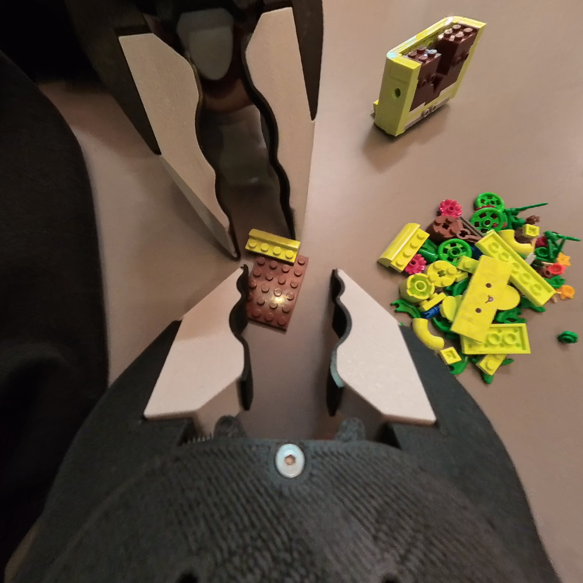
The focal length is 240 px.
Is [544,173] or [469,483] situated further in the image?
[544,173]

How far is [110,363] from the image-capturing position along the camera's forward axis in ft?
0.462

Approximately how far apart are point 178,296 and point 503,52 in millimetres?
334

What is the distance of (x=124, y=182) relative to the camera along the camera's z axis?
17.2cm

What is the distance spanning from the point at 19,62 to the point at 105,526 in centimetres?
33.4

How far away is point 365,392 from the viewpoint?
6.8cm

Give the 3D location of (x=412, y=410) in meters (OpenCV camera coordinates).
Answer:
(0.031, 0.031, 0.063)

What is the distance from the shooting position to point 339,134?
7.33 inches

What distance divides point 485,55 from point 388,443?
1.034 ft

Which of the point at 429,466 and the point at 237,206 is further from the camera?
the point at 237,206

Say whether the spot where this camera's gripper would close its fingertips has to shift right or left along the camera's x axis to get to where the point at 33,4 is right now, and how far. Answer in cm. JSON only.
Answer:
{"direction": "left", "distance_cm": 18.4}

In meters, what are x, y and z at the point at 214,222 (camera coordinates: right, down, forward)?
(-0.043, -0.039, 0.136)

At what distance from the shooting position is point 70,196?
149 mm

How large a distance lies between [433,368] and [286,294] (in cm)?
9.0

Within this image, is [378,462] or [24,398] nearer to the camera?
[378,462]

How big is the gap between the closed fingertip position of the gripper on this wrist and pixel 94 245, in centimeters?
12.4

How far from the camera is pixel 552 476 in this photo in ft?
0.421

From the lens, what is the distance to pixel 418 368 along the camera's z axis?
0.244 ft

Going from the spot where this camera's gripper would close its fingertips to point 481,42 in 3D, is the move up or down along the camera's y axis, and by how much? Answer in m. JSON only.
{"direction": "up", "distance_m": 0.203}

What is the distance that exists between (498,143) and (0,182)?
0.317 m

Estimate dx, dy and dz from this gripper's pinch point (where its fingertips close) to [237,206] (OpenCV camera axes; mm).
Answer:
(-37, -44, 16)

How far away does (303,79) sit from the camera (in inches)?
4.49

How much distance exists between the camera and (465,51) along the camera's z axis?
0.520ft

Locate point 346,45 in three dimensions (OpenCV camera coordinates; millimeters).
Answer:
(47, -212, 211)

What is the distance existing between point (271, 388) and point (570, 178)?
0.844 ft

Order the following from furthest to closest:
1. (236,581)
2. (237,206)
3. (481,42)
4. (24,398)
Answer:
(481,42) > (237,206) > (24,398) > (236,581)

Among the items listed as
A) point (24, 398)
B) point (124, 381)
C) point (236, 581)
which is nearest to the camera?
point (236, 581)
